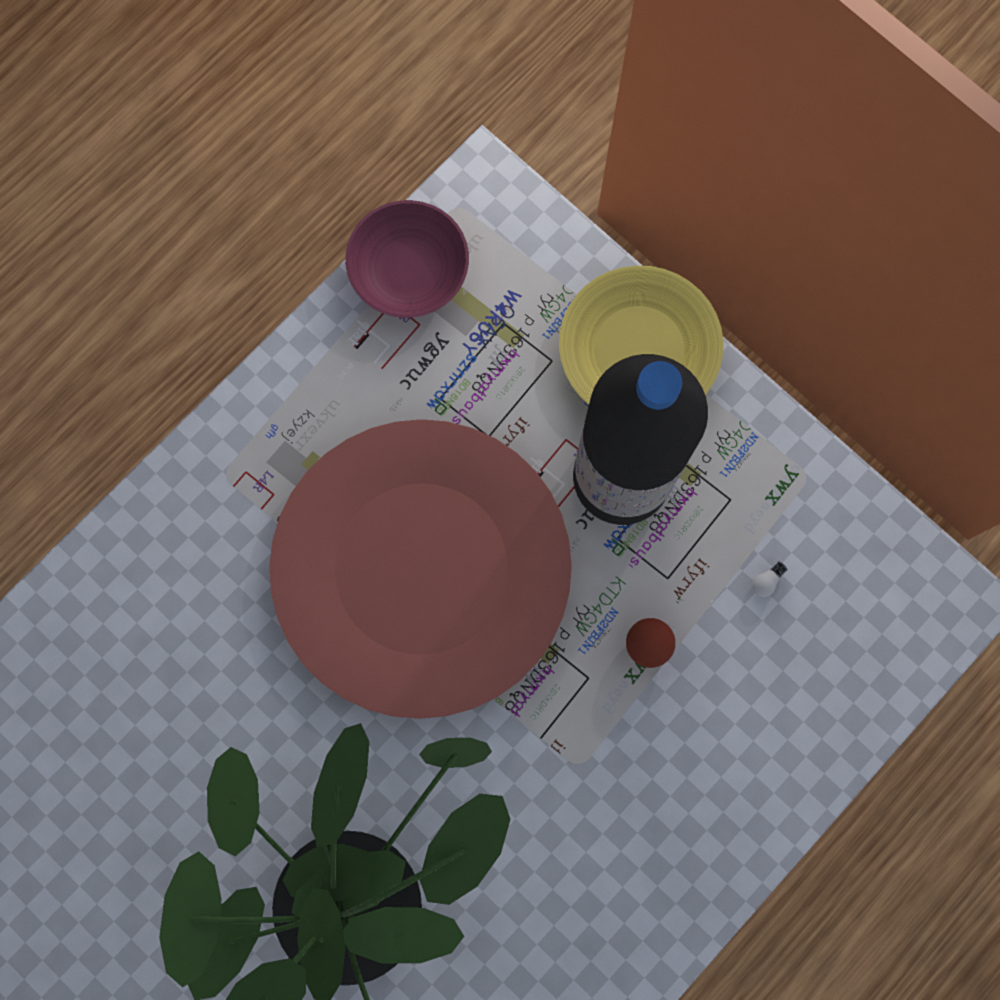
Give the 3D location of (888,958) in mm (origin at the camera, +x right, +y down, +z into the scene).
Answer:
(496, 586, 1850)

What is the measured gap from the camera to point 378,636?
4.147 feet

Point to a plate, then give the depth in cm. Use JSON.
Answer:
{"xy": [420, 569], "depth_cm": 127.5}

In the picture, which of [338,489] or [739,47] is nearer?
[338,489]

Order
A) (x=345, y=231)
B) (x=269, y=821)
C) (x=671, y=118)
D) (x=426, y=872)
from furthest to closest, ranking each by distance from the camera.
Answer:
(x=345, y=231) → (x=671, y=118) → (x=269, y=821) → (x=426, y=872)

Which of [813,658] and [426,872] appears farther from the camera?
[813,658]

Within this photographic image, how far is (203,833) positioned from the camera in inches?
48.66

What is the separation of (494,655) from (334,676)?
5.47 inches

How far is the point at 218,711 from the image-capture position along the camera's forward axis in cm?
125.6

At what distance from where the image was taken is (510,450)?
1282 mm

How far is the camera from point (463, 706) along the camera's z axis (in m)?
1.240

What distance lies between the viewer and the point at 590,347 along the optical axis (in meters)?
1.313

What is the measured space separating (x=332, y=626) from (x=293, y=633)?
3.4cm

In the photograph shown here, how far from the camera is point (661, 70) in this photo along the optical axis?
1.559 meters

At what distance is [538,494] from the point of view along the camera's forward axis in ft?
4.188

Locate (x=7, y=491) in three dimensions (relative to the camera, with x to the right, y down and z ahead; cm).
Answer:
(-66.8, -1.2, 196.5)

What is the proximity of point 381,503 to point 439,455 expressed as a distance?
0.067 meters

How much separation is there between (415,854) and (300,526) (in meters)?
0.300

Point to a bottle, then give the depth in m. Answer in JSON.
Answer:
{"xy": [638, 437], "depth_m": 1.034}
